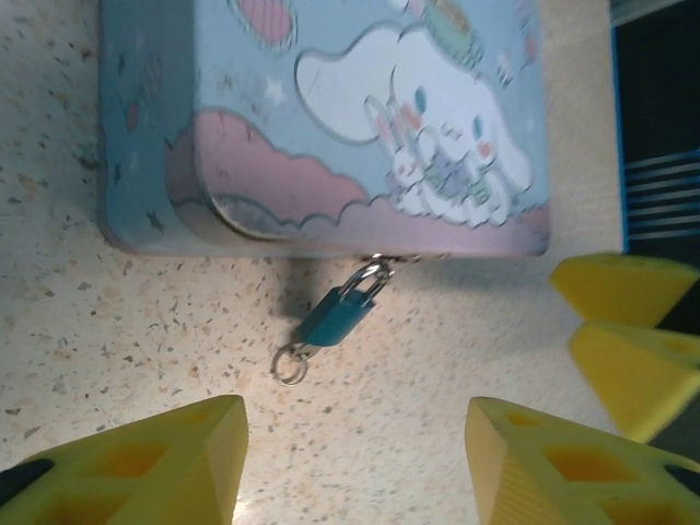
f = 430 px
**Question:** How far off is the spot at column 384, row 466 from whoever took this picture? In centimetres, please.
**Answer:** 21.7 centimetres.

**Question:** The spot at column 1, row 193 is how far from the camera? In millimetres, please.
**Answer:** 116 millimetres or so.

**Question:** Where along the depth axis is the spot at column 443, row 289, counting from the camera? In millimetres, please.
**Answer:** Depth: 266 millimetres.

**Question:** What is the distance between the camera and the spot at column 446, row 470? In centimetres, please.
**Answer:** Looks like 25.6 centimetres.

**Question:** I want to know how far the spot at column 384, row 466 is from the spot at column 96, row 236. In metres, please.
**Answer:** Around 0.171 metres.

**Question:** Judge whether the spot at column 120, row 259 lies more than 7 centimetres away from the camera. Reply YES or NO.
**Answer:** YES

